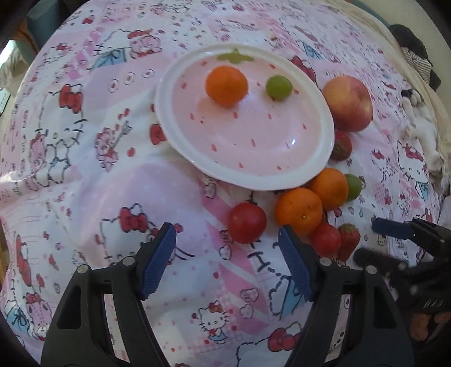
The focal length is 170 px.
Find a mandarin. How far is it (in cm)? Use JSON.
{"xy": [226, 84], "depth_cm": 14.5}
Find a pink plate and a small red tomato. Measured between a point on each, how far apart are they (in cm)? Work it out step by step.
Pink plate: pixel (262, 143), depth ≈ 17.5 cm
Small red tomato: pixel (246, 226), depth ≈ 12.5 cm
Offset in the image plane ≈ 7.6 cm
Depth offset = 17.5 - 12.5 = 5.0 cm
Straight-line distance = √(offset in the image plane² + depth offset²) = √(7.6² + 5.0²) = 9.1 cm
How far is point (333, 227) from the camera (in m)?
0.128
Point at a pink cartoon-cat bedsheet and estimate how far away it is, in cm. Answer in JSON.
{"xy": [93, 176], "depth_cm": 12.8}
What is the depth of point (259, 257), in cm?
13.3
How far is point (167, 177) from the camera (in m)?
0.136
